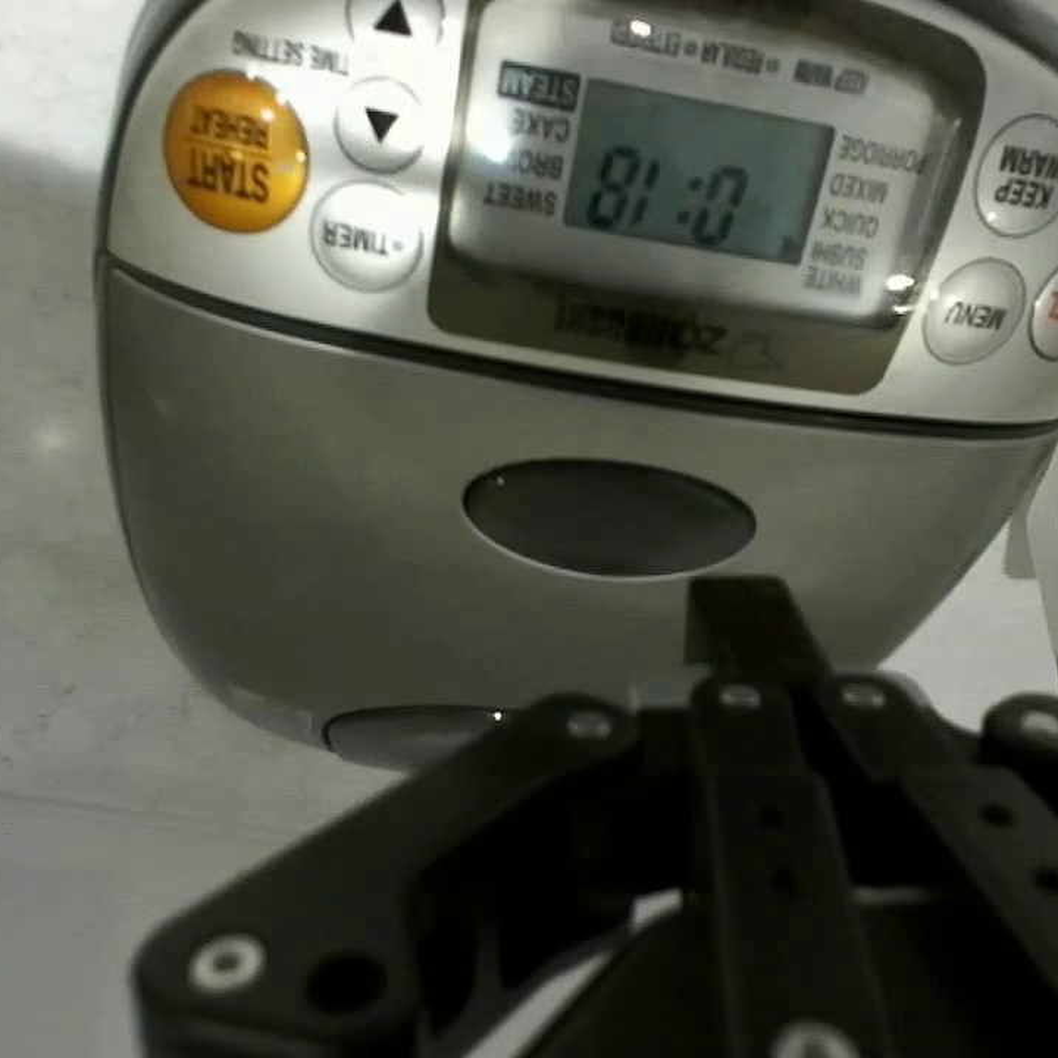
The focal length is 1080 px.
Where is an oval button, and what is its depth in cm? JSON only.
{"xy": [610, 519], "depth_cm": 22.2}
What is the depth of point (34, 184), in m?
0.402
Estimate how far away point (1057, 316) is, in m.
0.204
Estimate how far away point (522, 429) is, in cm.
20.3
